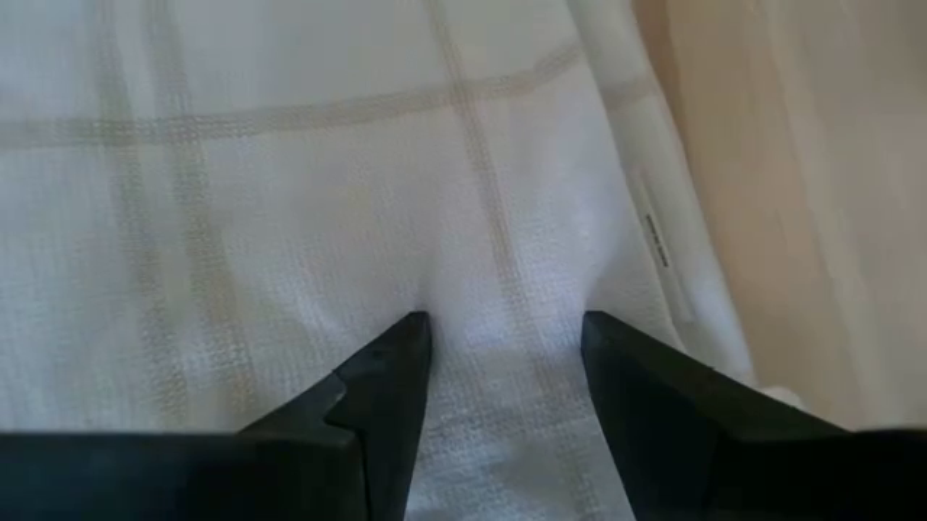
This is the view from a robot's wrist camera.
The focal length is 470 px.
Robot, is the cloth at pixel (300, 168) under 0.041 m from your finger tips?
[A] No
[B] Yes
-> A
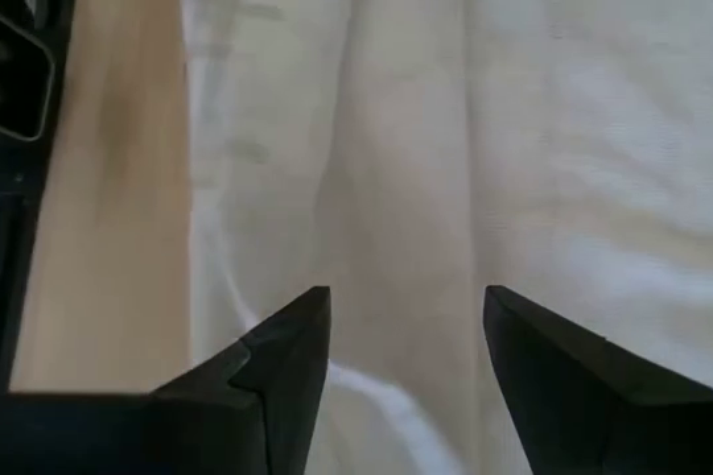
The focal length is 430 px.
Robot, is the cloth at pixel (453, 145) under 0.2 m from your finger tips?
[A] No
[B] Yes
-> B
